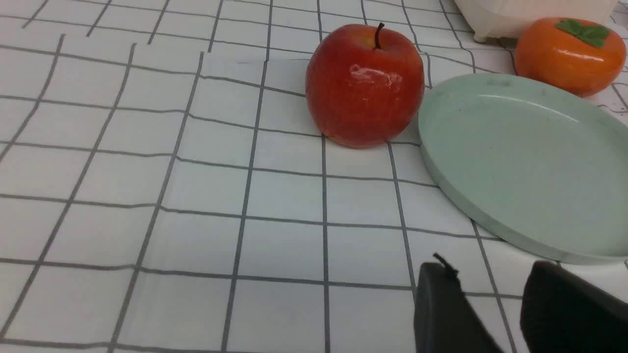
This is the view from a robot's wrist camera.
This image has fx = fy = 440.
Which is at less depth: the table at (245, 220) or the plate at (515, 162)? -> The table.
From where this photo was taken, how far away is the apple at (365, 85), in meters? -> Around 0.261 meters.
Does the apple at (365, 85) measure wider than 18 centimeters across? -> No.
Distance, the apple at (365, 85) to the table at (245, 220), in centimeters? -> Around 10.5 centimeters.
